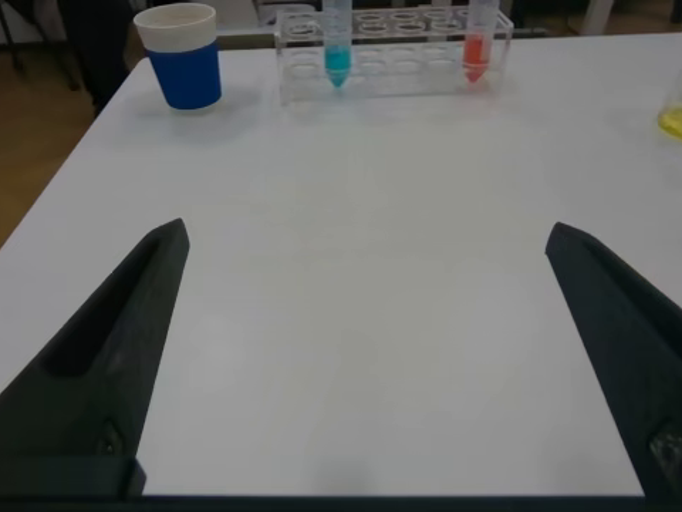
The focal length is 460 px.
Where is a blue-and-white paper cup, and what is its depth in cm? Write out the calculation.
Pixel: (176, 27)
Edges: (149, 58), (216, 54)
Size in pixels = sqrt((216 - 149)^2 + (58 - 54)^2) = 67 px
Actual size: about 6.4 cm
Depth = focal length * actual size / size in pixels = 460 * 6.4 / 67 = 43.9 cm
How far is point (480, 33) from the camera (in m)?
0.455
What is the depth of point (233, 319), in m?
0.286
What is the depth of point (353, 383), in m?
0.253
